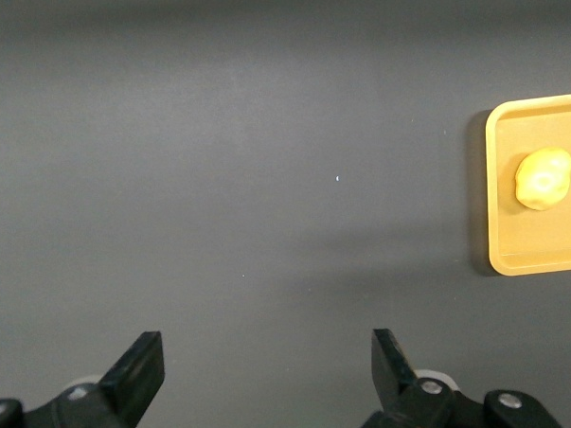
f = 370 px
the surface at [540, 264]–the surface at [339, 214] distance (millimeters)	324
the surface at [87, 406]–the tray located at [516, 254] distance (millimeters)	645
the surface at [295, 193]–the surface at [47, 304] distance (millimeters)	464
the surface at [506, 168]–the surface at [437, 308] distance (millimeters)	249
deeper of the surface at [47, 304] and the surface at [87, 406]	surface at [47, 304]
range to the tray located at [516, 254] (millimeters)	583
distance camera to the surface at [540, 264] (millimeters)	563
